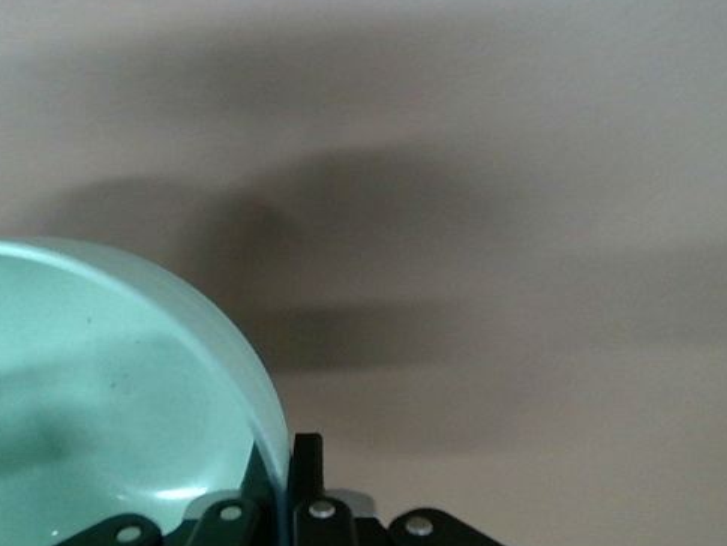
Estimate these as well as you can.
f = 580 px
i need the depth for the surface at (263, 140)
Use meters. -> Approximately 0.196 m
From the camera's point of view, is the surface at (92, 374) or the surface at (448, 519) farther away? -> The surface at (92, 374)
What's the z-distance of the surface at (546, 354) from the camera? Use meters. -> Approximately 0.225 m
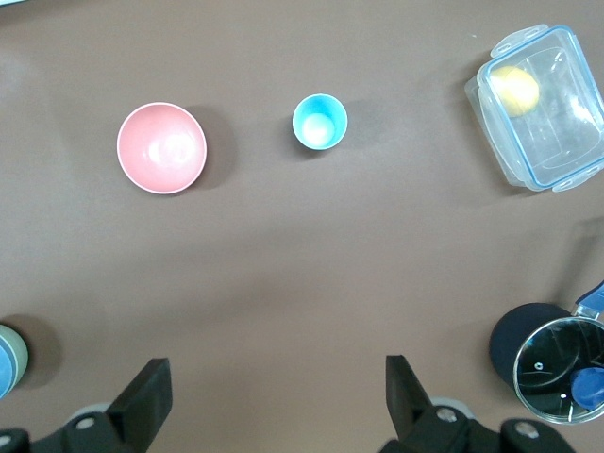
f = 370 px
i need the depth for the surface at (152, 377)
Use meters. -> Approximately 0.131 m
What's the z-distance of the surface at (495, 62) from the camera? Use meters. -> Approximately 0.503 m
